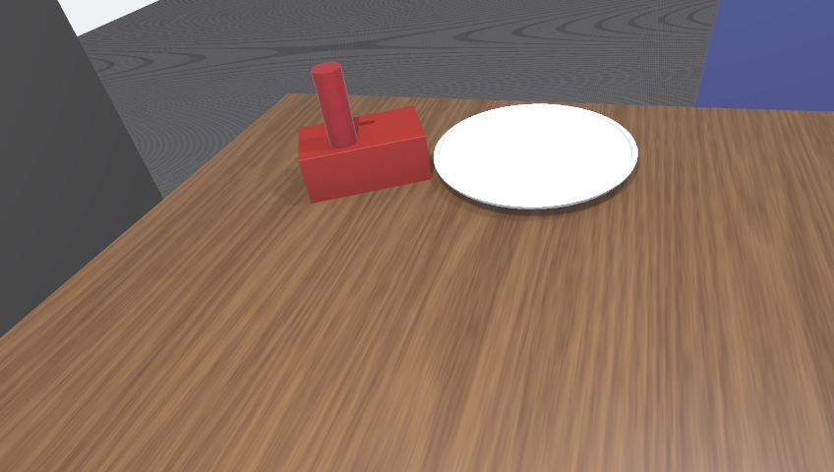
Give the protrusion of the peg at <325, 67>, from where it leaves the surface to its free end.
6.4 centimeters
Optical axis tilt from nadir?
51 degrees
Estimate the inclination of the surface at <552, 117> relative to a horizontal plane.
18 degrees
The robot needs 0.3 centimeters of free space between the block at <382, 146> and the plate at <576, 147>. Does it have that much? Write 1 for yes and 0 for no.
1
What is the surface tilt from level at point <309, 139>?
0 degrees
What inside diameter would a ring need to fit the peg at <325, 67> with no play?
2.3 centimeters
